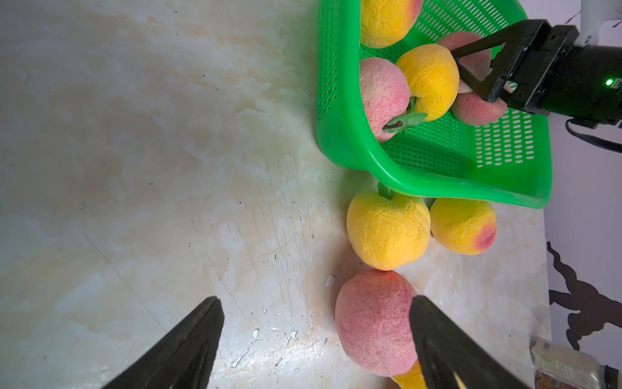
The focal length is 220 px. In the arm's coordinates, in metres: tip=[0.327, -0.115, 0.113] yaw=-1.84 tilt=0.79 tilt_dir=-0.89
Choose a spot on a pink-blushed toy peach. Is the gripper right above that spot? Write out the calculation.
Pink-blushed toy peach: at (374, 299)
Going straight down, the gripper lands at: (251, 268)
Gap right in the picture: about 0.086 m
Gap up in the picture: about -0.021 m
Picture right, in the arm's axes = (cos(yaw), sin(yaw)) = (cos(-1.84), sin(-1.84)) = (-0.266, -0.964)
Picture up, in the arm's axes = (-sin(yaw), cos(yaw)) = (0.964, -0.266)
Move = gap right * picture right + gap up * picture up = 0.086 * (-0.266, -0.964) + (-0.021) * (0.964, -0.266) = (-0.043, -0.077) m
Goal = tip + move = (0.327, -0.115) + (-0.043, -0.077) = (0.284, -0.192) m
Distance to move = sqrt((-0.043)^2 + (-0.077)^2) = 0.088 m
Lined up (within 0.02 m)? 0.088 >= 0.02, so no
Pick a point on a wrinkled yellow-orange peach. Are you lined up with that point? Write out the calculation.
Wrinkled yellow-orange peach: at (387, 226)
Going straight down, the gripper lands at: (251, 268)
Gap right in the picture: about 0.093 m
Gap up in the picture: about 0.033 m
Picture right, in the arm's axes = (cos(yaw), sin(yaw)) = (cos(-1.84), sin(-1.84)) = (-0.266, -0.964)
Picture up, in the arm's axes = (-sin(yaw), cos(yaw)) = (0.964, -0.266)
Move = gap right * picture right + gap up * picture up = 0.093 * (-0.266, -0.964) + 0.033 * (0.964, -0.266) = (0.007, -0.098) m
Goal = tip + move = (0.327, -0.115) + (0.007, -0.098) = (0.334, -0.213) m
Distance to move = sqrt(0.007^2 + (-0.098)^2) = 0.098 m
Lined up (within 0.02 m)? 0.098 >= 0.02, so no
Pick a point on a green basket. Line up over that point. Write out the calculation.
Green basket: at (448, 158)
Going straight down, the gripper lands at: (251, 268)
Gap right in the picture: about 0.301 m
Gap up in the picture: about 0.129 m
Picture right, in the arm's axes = (cos(yaw), sin(yaw)) = (cos(-1.84), sin(-1.84)) = (-0.266, -0.964)
Picture up, in the arm's axes = (-sin(yaw), cos(yaw)) = (0.964, -0.266)
Move = gap right * picture right + gap up * picture up = 0.301 * (-0.266, -0.964) + 0.129 * (0.964, -0.266) = (0.044, -0.324) m
Goal = tip + move = (0.327, -0.115) + (0.044, -0.324) = (0.371, -0.439) m
Distance to move = sqrt(0.044^2 + (-0.324)^2) = 0.327 m
Lined up already (within 0.02 m)? 0.327 >= 0.02, so no
